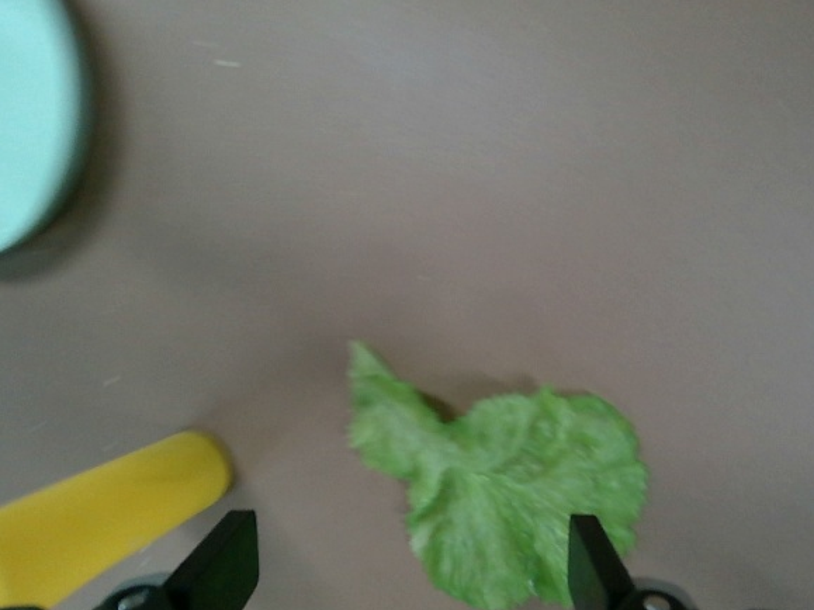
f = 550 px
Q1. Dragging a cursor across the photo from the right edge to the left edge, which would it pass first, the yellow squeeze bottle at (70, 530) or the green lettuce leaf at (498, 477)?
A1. The green lettuce leaf

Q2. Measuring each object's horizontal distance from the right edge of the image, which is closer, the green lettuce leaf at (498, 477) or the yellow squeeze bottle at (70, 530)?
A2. The green lettuce leaf

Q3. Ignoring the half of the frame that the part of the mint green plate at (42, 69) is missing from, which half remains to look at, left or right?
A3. Left

